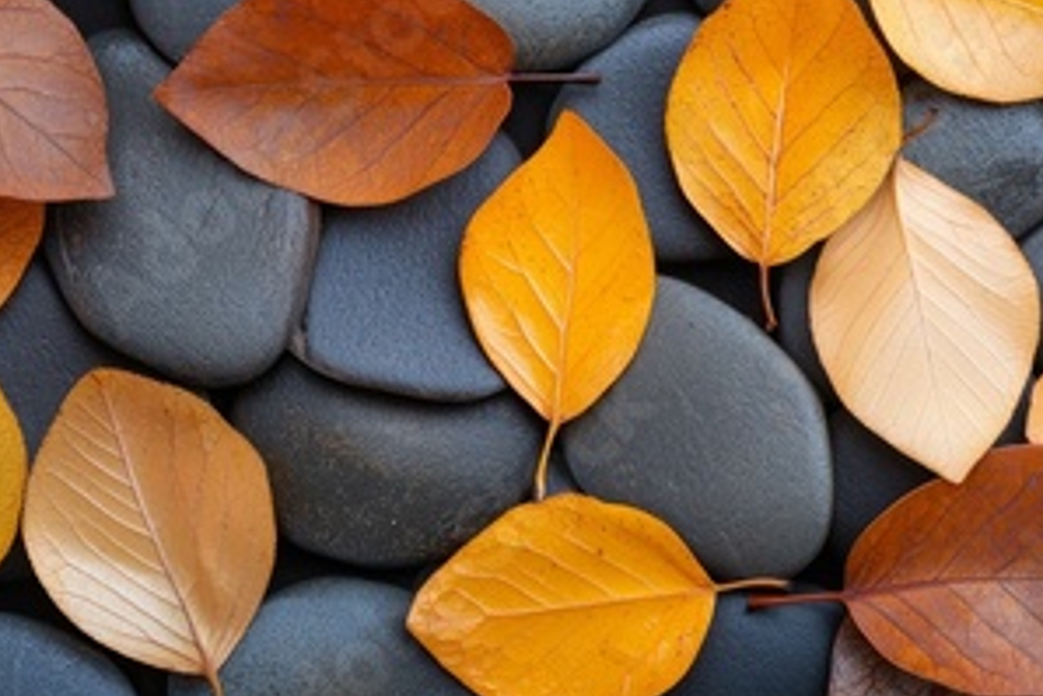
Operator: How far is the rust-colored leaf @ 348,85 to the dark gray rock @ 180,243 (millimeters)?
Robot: ~44 millimeters
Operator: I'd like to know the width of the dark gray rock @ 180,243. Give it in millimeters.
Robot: ~48 millimeters
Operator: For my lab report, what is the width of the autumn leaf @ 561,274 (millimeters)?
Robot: ~38 millimeters
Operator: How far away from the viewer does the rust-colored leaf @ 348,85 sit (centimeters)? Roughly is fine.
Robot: ~55 centimeters
